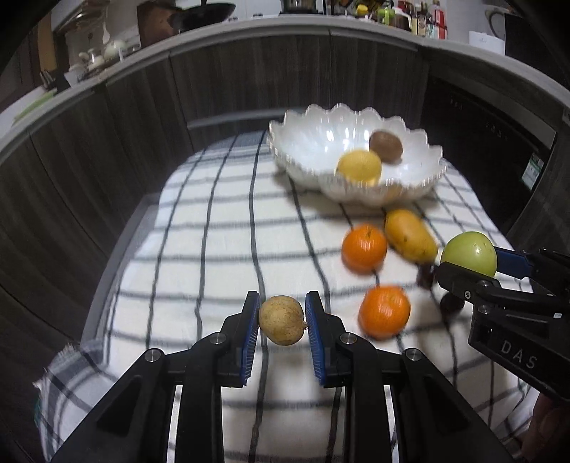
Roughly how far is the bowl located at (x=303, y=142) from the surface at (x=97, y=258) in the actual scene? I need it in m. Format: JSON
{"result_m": 0.888}
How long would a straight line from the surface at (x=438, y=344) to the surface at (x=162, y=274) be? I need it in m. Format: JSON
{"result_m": 0.300}
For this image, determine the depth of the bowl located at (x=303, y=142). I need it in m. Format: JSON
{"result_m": 0.360}
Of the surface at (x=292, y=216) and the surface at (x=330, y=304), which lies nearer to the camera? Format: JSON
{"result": "surface at (x=330, y=304)"}
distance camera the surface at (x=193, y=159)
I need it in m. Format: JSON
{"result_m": 0.397}
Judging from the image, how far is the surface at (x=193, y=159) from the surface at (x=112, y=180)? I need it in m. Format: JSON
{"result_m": 0.689}
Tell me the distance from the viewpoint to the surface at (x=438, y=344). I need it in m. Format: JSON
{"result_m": 0.151}
